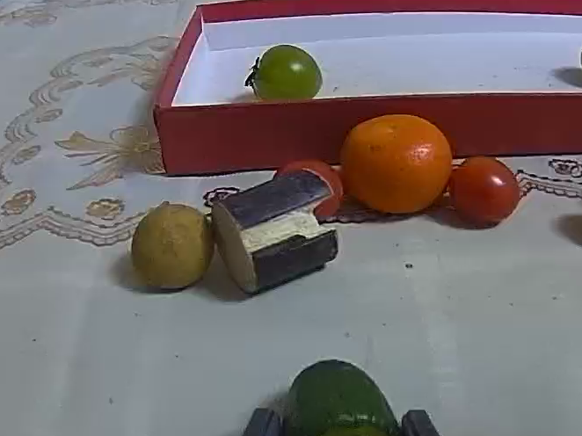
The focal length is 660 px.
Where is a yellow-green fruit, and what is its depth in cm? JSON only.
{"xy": [170, 238], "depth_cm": 21.5}
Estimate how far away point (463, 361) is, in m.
0.195
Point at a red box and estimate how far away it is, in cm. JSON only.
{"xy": [491, 60], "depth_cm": 40.4}
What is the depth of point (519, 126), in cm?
28.9
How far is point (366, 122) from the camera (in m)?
0.262
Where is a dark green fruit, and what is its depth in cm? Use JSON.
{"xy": [287, 72], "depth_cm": 32.7}
